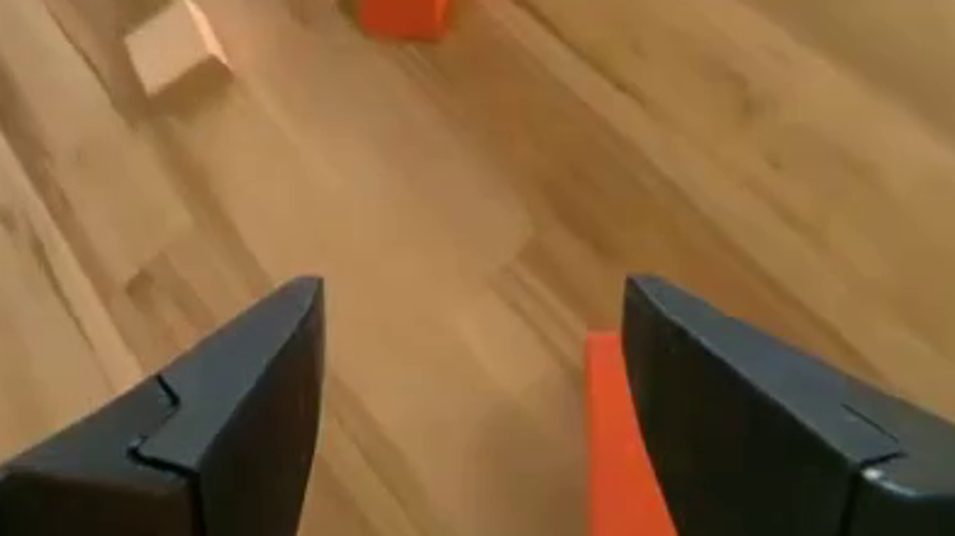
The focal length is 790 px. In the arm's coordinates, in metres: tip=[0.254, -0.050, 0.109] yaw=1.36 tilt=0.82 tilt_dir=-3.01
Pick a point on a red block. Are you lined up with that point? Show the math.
Red block: at (632, 488)
Spot straight below the gripper: (594, 404)
Offset right in the image ≈ 0.008 m
Offset up in the image ≈ -0.021 m
Image right, in the arm's axes = (cos(yaw), sin(yaw)) = (cos(1.36), sin(1.36)) = (0.209, 0.978)
Image up, in the arm's axes = (-sin(yaw), cos(yaw)) = (-0.978, 0.209)
Move = offset right × image right + offset up × image up = 0.008 × (0.209, 0.978) + (-0.021) × (-0.978, 0.209) = (0.022, 0.003) m
Target = tip + move = (0.254, -0.050) + (0.022, 0.003) = (0.276, -0.047) m
Length of the move = √(0.022² + 0.003²) = 0.022 m
Lined up (within 0.02 m)? 0.022 ≥ 0.02, so no
